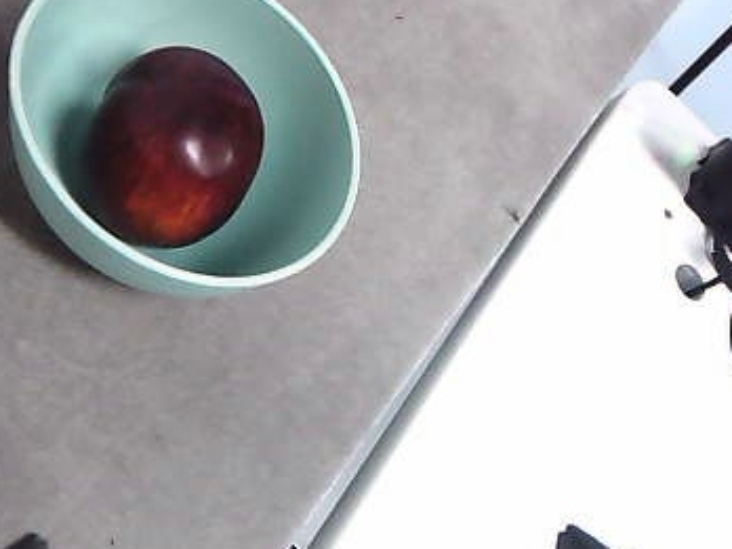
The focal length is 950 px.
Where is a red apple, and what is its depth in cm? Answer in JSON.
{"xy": [175, 131], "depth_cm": 30.1}
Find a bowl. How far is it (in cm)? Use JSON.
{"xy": [125, 5], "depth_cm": 33.1}
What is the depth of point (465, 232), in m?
0.425
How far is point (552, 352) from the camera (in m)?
0.427
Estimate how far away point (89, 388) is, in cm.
32.0
